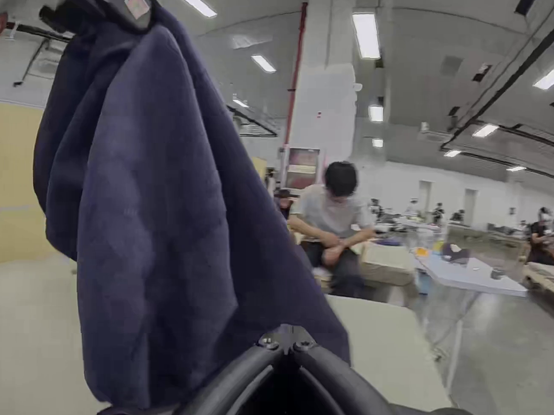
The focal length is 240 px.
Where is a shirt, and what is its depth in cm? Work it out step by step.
Pixel: (334, 216)
Edge pixels: (300, 196), (369, 226)
Size in pixels = √((369 − 300)² + (226 − 196)²) = 75 px
Real size ≈ 51.4 cm
Distance from the camera = focal length × real size ÷ size in pixels = 240 × 51.4 ÷ 75 = 164.5 cm
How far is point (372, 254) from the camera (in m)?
2.00
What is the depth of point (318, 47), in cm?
385.0
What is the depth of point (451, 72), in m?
5.26
